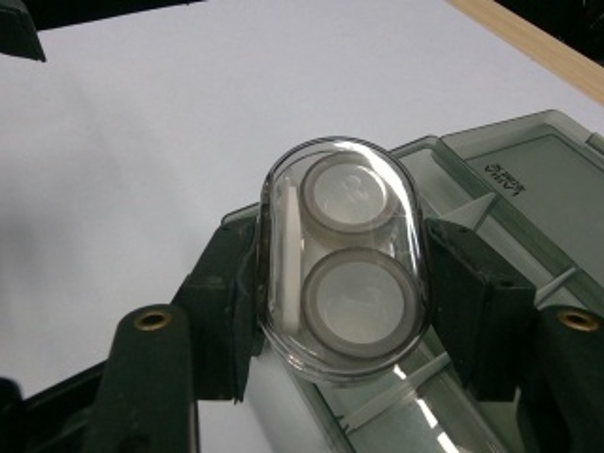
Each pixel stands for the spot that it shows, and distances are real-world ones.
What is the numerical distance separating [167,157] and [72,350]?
0.419 feet

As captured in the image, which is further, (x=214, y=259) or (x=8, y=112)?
(x=8, y=112)

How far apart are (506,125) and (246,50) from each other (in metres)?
0.212

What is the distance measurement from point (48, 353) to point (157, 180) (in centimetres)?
11.1

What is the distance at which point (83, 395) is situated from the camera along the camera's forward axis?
0.210 ft

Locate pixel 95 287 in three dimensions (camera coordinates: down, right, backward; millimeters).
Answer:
(31, -103, -206)

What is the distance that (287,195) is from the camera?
87mm

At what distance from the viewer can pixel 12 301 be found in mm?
200

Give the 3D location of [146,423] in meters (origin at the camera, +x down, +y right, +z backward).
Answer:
(0.023, -0.018, -0.047)

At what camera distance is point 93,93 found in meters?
0.297

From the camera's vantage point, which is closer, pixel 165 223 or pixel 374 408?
pixel 374 408

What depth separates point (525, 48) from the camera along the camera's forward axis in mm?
387

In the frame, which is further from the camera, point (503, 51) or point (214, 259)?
point (503, 51)

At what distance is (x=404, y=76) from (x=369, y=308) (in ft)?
0.989

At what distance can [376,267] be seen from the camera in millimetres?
79

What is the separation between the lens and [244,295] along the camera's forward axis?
7.7cm

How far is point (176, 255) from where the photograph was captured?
22.0 centimetres
